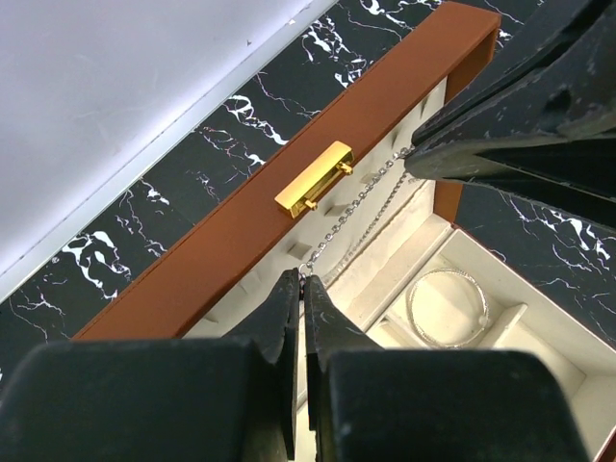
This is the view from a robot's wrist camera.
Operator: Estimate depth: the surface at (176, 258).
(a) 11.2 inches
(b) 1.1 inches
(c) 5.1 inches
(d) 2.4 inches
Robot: c
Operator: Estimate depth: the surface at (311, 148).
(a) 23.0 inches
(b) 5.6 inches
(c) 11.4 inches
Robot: b
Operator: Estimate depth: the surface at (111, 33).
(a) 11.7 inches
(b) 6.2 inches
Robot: a
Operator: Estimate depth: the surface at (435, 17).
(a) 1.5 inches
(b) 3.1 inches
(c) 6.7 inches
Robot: c
